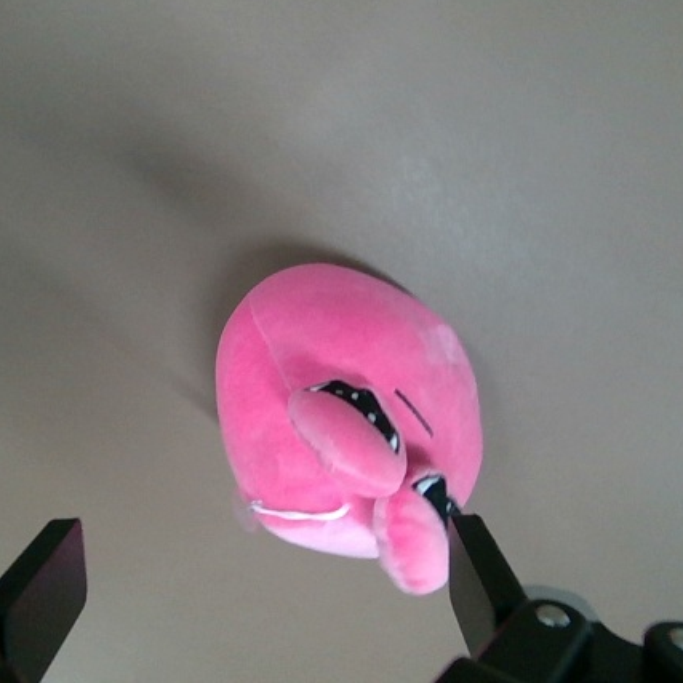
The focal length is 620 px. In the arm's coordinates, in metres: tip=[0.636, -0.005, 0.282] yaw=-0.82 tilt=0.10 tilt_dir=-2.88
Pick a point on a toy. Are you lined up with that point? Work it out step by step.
Toy: at (347, 391)
Going straight down, the gripper lands at: (298, 349)
Gap right in the picture ≈ 0.024 m
Gap up in the picture ≈ -0.012 m
Picture right, in the arm's axes = (cos(yaw), sin(yaw)) = (cos(-0.82), sin(-0.82)) = (0.682, -0.731)
Picture up, in the arm's axes = (-sin(yaw), cos(yaw)) = (0.731, 0.682)
Move = gap right · picture right + gap up · picture up = 0.024 · (0.682, -0.731) + (-0.012) · (0.731, 0.682) = (0.008, -0.026) m
Target = tip + move = (0.636, -0.005) + (0.008, -0.026) = (0.644, -0.031) m
Length of the move = √(0.008² + (-0.026)²) = 0.027 m
Lined up (within 0.02 m)? 0.027 ≥ 0.02, so no
